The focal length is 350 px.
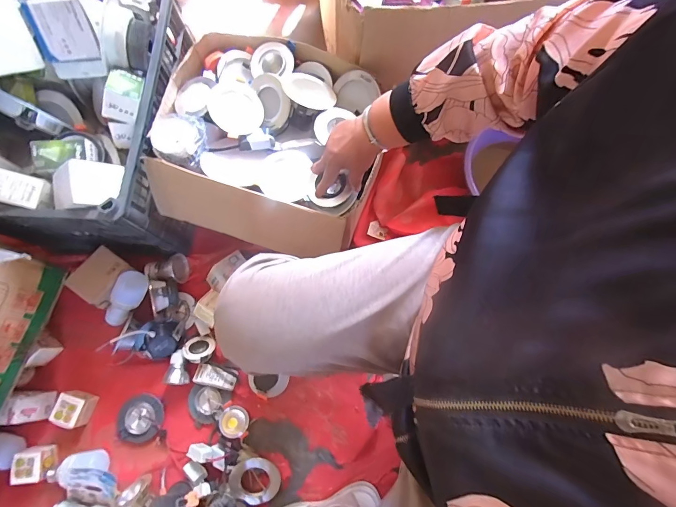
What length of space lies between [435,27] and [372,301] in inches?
18.73

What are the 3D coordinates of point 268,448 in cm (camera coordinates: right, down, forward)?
(-14.5, 40.9, 73.2)

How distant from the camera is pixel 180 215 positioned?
0.67 meters

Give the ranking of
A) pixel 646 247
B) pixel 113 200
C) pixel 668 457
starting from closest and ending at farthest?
1. pixel 668 457
2. pixel 646 247
3. pixel 113 200

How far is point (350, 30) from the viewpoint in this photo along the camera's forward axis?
22.88 inches

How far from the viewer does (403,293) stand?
355mm

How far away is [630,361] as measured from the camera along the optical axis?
0.16 meters

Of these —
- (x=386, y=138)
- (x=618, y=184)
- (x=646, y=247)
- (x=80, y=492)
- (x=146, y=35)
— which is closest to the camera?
(x=646, y=247)

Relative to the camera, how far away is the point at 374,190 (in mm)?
830

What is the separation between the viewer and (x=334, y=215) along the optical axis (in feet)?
1.89

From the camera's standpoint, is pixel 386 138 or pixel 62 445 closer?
pixel 386 138

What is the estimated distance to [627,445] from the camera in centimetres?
15.6

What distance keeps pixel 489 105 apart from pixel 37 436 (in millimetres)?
1035

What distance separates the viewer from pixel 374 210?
837 mm

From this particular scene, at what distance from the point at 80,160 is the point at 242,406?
552 millimetres

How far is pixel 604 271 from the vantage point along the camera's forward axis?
0.580 feet

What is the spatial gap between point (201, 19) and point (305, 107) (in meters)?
0.77

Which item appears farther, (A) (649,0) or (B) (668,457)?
(A) (649,0)

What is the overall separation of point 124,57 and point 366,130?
0.46m

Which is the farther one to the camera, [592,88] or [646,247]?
[592,88]

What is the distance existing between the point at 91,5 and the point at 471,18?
0.64m

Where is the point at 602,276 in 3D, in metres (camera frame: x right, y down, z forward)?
(0.134, 0.012, 0.177)

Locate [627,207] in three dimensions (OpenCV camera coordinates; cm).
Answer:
(15.2, -2.4, 18.3)
